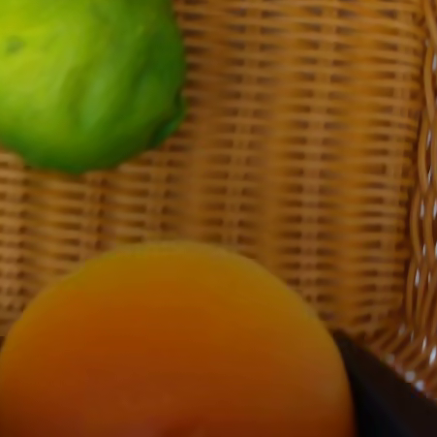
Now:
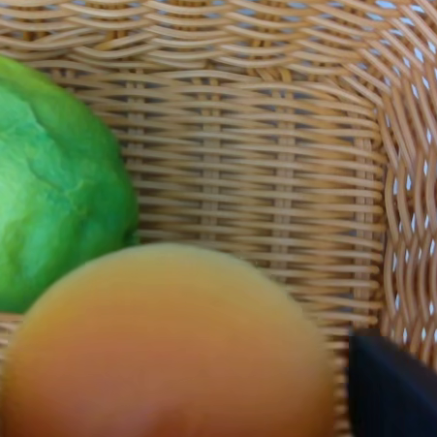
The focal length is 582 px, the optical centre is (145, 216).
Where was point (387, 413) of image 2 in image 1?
on the gripper
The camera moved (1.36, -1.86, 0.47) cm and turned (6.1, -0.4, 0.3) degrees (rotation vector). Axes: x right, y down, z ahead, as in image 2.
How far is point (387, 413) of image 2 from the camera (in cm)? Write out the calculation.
Match in image 1: it moves with the camera, so can't triangulate
Depth ≈ 10.4 cm
